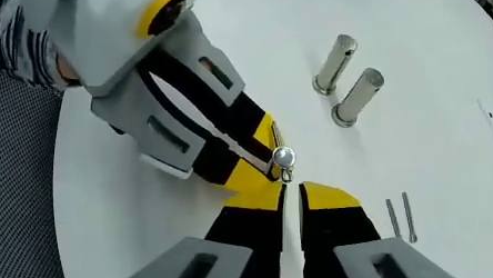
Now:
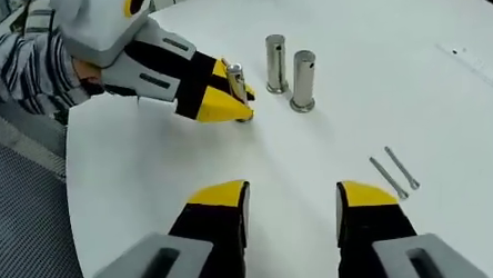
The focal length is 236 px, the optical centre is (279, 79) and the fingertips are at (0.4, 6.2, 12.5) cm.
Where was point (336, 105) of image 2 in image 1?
[376, 130]
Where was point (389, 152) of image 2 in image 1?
[404, 199]
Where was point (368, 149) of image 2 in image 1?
[389, 189]
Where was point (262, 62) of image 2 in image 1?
[320, 55]
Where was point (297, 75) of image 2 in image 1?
[356, 89]
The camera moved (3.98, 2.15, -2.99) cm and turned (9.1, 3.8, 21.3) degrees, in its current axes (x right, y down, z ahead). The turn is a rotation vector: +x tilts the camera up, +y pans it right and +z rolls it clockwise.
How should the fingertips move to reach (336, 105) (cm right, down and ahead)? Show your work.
In image 1: (376, 130)
Lens distortion: too large to triangulate
Depth ≈ 25.1 cm
Right of the camera = (x − centre x) × depth ÷ focal length = (336 − 279) × 25.1 ÷ 236 = 6.1 cm
Down from the camera = (y − centre y) × depth ÷ focal length = (105 − 79) × 25.1 ÷ 236 = 2.8 cm
Offset = (right, down, depth) − fingertips = (6.1, 2.8, 25.1) − (0.4, 6.2, 12.5) = (5.7, -3.4, 12.6) cm
Between the fingers? no
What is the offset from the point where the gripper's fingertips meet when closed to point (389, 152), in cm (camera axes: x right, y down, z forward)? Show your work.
In image 1: (404, 199)
Lens distortion: too large to triangulate
Depth ≈ 20.0 cm
Right of the camera ≈ 10.4 cm
Down from the camera ≈ 7.0 cm
Offset = (right, down, depth) − fingertips = (10.4, 7.0, 20.0) − (0.4, 6.2, 12.5) = (10.0, 0.8, 7.5) cm
Between the fingers? no
